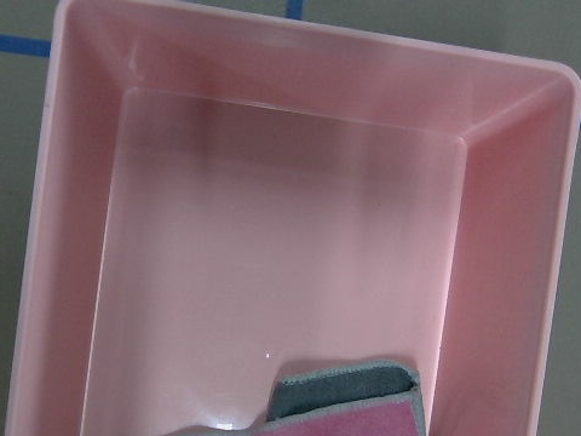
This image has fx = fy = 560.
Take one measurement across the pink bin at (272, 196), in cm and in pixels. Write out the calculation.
True size ≈ 24.6 cm
Opposite edges: (23, 284), (547, 348)
Size in the image = √((547 − 23)² + (348 − 284)²) = 528 px
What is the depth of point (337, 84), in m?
0.308
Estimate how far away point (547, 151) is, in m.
0.280
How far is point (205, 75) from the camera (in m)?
0.319
